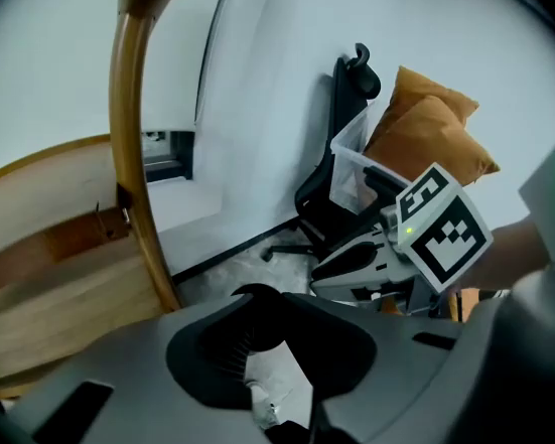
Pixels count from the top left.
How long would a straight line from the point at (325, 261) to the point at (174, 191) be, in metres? 0.581
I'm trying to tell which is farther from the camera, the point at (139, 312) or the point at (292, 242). point at (292, 242)
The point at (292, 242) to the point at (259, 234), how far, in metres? 0.308
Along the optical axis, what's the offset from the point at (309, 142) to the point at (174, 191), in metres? -0.156
